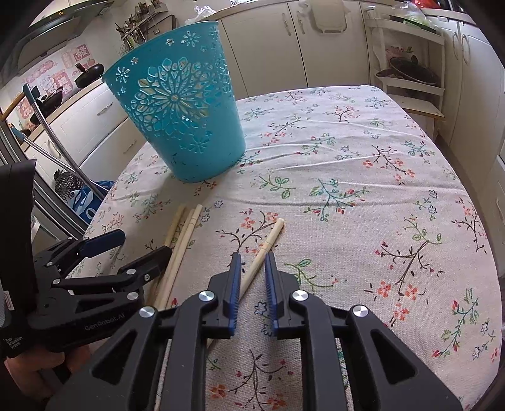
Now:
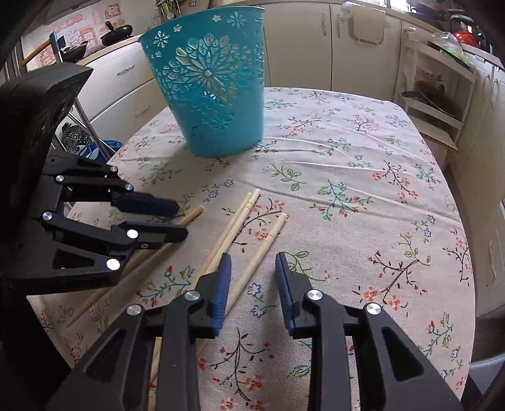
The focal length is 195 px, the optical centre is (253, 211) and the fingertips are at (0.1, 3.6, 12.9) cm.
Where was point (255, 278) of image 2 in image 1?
[260, 296]
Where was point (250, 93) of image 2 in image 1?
[221, 109]
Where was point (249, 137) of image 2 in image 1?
[231, 153]
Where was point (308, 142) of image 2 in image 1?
[292, 145]
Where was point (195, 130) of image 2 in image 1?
[176, 157]
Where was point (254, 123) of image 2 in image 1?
[233, 138]
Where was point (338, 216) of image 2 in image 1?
[335, 214]
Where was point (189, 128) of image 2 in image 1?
[170, 156]
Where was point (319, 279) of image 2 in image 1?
[326, 285]
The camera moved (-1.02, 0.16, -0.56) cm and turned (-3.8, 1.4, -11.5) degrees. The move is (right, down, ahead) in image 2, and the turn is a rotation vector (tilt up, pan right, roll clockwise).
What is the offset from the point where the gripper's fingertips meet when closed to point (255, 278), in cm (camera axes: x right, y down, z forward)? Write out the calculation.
Same point in image 1: (260, 296)
Lens distortion: too large to triangulate
Depth by eye ≈ 12.7 cm
Right of the camera = (x - centre x) * depth / focal length = (255 - 253) * 12.7 / 195 = 0.1 cm
Down from the camera = (y - centre y) * depth / focal length = (278 - 211) * 12.7 / 195 = 4.4 cm
Offset = (right, down, depth) - fingertips = (0.1, 4.4, 12.7) - (0.1, 3.6, 12.9) = (0.0, 0.8, -0.2) cm
Between the fingers? yes
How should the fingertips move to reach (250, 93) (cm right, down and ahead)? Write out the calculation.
Same point in image 1: (221, 109)
Lens distortion: large, but it has little effect on this depth
Without the rotation = (221, 109) rotated by (3.8, -1.4, 11.5) degrees = (238, 87)
Disparity in x = 238 - 250 = -12 px
Pixels from centre = 238 - 253 = -15 px
Depth = (focal length * move right - pixels from centre * move ahead) / disparity = (195 * (-1.02) - (-15) * (-0.56)) / (-12) = (-198.9 - 8.4) / (-12) = -207.3 / (-12) = 17.3 cm
Right of the camera ≈ -0.3 cm
Down from the camera ≈ -12.1 cm
Offset = (right, down, depth) - fingertips = (-0.3, -12.1, 17.3) - (0.1, 3.6, 12.9) = (-0.4, -15.7, 4.4) cm
Between the fingers? no
